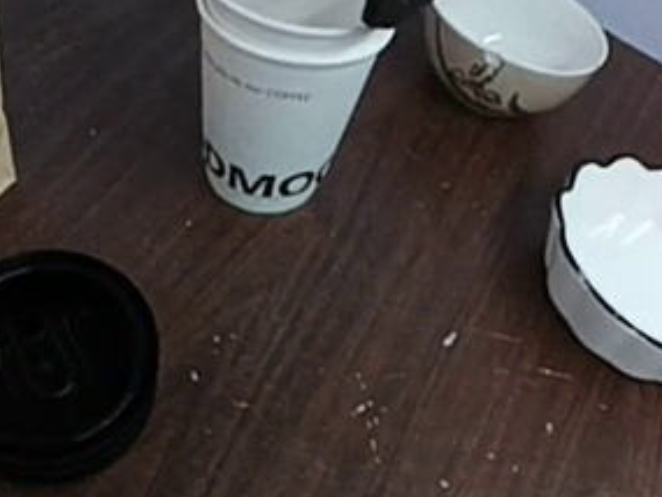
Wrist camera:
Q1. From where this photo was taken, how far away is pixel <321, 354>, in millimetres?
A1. Roughly 357 millimetres.

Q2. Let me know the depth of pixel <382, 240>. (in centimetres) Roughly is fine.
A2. Roughly 41 centimetres from the viewpoint.

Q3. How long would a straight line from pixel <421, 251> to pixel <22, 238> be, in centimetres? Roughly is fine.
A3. The distance is about 20 centimetres.

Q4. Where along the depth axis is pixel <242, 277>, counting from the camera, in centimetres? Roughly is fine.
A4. Pixel <242, 277> sits about 38 centimetres away.

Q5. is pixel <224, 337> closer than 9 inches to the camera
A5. no

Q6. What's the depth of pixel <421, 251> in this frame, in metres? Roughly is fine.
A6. About 0.41 metres.

